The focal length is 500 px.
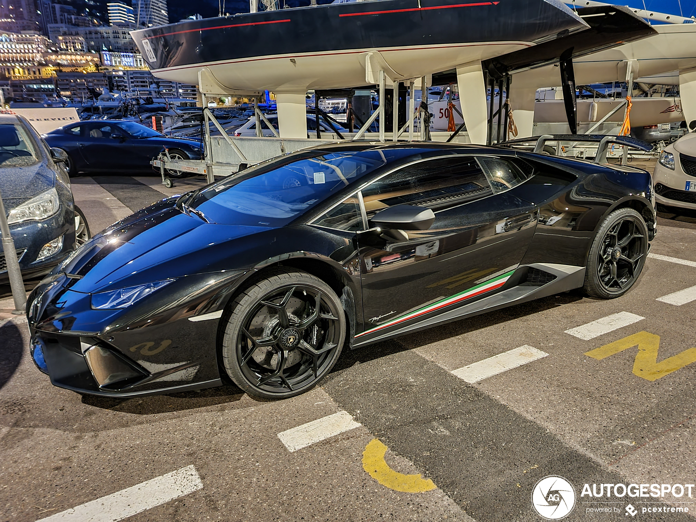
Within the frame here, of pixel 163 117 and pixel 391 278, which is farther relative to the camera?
pixel 163 117

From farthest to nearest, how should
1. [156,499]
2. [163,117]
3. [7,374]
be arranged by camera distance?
[163,117] → [7,374] → [156,499]

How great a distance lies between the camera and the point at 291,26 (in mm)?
8570

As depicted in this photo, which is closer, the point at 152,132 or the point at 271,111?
the point at 152,132

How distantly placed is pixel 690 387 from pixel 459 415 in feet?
4.38

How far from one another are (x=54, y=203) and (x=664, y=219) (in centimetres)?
754

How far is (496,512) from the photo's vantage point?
189 cm

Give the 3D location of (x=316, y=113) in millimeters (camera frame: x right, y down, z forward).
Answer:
(-764, -3627, 12336)

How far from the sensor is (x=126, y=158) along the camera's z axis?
11.5 metres

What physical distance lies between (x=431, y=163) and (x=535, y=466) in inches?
71.5

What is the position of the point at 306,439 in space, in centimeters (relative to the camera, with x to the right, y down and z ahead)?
(-19, 83, 233)

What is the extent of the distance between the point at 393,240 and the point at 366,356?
806mm

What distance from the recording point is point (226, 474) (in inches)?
83.0

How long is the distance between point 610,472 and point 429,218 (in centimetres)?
140

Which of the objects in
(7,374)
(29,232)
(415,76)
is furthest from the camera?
(415,76)

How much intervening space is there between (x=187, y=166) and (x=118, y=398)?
755cm

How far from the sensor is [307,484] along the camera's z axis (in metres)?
2.04

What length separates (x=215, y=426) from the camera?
2.44 meters

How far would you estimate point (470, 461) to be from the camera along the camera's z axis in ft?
7.11

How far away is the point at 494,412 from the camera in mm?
2527

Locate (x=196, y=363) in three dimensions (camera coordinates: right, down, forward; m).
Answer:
(-0.72, 0.49, 2.39)

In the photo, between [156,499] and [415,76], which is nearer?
[156,499]

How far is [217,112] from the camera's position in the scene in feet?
74.7
